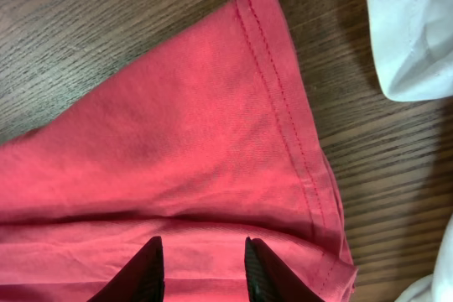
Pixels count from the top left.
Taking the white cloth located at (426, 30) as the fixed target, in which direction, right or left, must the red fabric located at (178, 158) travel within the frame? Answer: right
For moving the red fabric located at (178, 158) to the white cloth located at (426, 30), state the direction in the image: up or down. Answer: up
